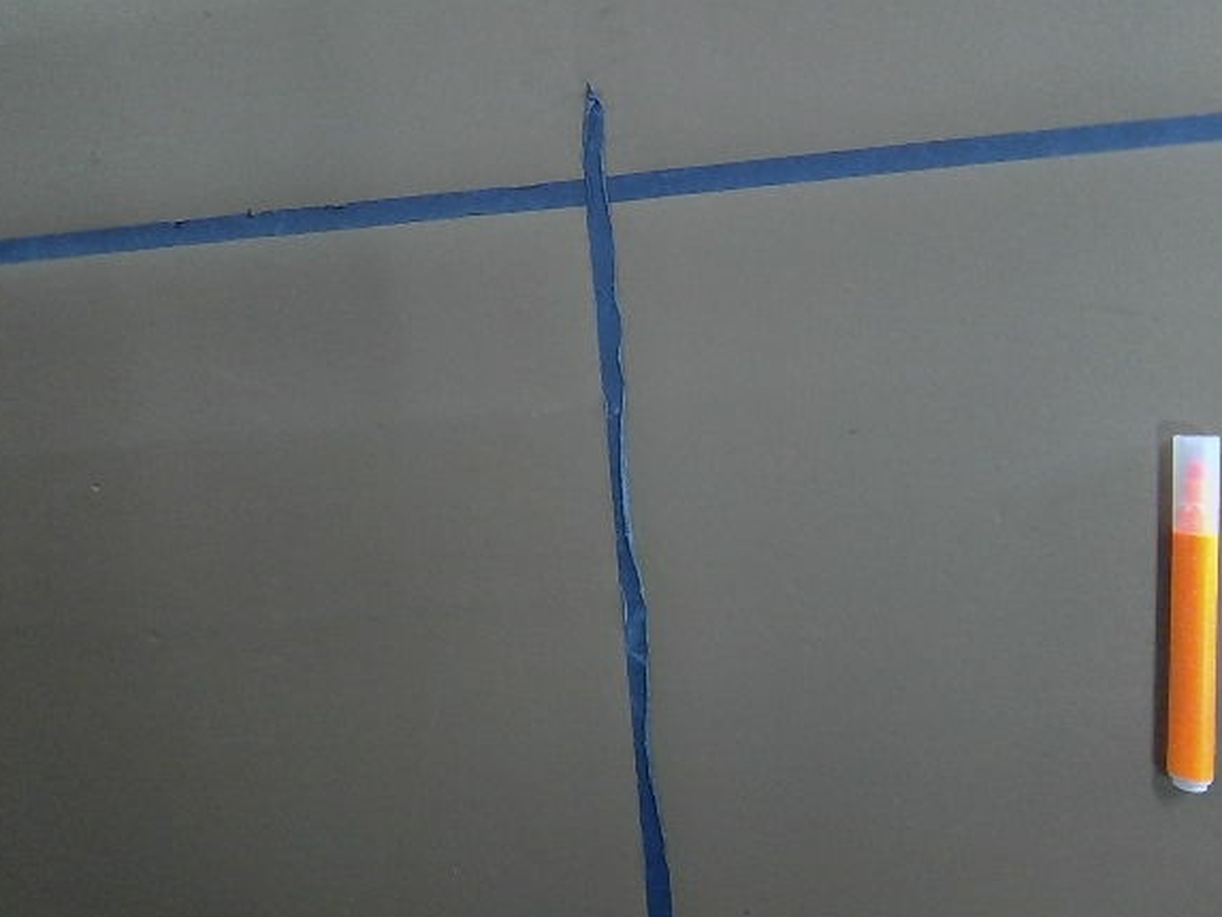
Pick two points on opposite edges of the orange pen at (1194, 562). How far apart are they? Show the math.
Actual size: about 13.5 cm
Opposite edges: (1190, 792), (1197, 436)
Size in pixels = sqrt((1197 - 1190)^2 + (792 - 436)^2) = 356 px
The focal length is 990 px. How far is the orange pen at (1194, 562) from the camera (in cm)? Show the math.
Distance = focal length * actual size / size in pixels = 990 * 13.5 / 356 = 37.5 cm
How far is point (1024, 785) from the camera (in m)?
0.383
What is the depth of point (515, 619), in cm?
39.2
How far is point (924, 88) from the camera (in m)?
0.366
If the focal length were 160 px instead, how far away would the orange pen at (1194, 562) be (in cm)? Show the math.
Distance = focal length * actual size / size in pixels = 160 * 13.5 / 356 = 6.1 cm
